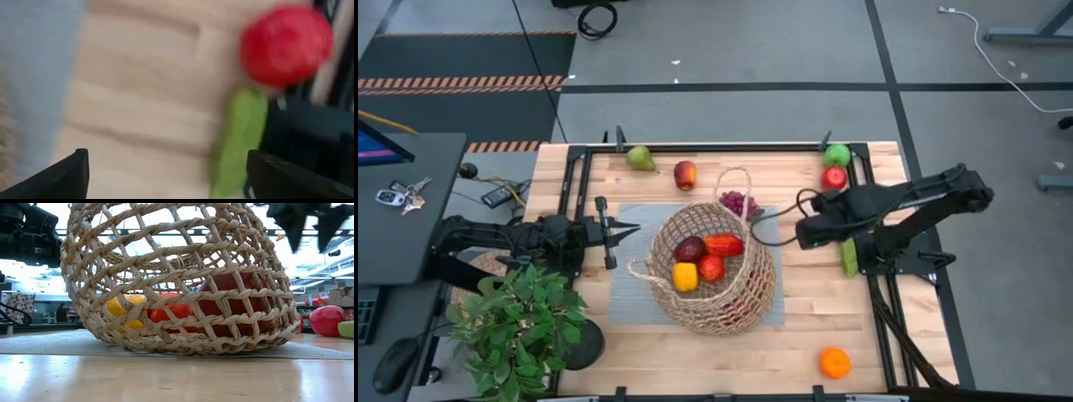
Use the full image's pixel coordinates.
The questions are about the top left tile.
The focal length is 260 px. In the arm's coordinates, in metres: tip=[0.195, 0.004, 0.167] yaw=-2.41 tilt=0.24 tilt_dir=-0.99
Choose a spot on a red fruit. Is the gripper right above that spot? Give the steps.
Red fruit: at (286, 44)
Where the gripper would land: (152, 111)
Gap right in the picture ≈ 0.115 m
Gap up in the picture ≈ 0.066 m
Picture right, in the arm's axes = (cos(yaw), sin(yaw)) = (cos(-2.41), sin(-2.41)) = (-0.744, -0.668)
Picture up, in the arm's axes = (-sin(yaw), cos(yaw)) = (0.668, -0.744)
Move = gap right · picture right + gap up · picture up = 0.115 · (-0.744, -0.668) + 0.066 · (0.668, -0.744) = (-0.041, -0.126) m
Target = tip + move = (0.195, 0.004) + (-0.041, -0.126) = (0.154, -0.122) m
Distance to move = √((-0.041)² + (-0.126)²) = 0.133 m
Lined up (within 0.02 m)? 0.133 ≥ 0.02, so no
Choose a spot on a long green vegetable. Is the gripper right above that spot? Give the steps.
Long green vegetable: at (235, 143)
Where the gripper would land: (152, 111)
Gap right in the picture ≈ 0.084 m
Gap up in the picture ≈ -0.029 m
Picture right, in the arm's axes = (cos(yaw), sin(yaw)) = (cos(-2.41), sin(-2.41)) = (-0.744, -0.668)
Picture up, in the arm's axes = (-sin(yaw), cos(yaw)) = (0.668, -0.744)
Move = gap right · picture right + gap up · picture up = 0.084 · (-0.744, -0.668) + (-0.029) · (0.668, -0.744) = (-0.082, -0.035) m
Target = tip + move = (0.195, 0.004) + (-0.082, -0.035) = (0.113, -0.031) m
Distance to move = √((-0.082)² + (-0.035)²) = 0.089 m
Lined up (within 0.02 m)? 0.089 ≥ 0.02, so no
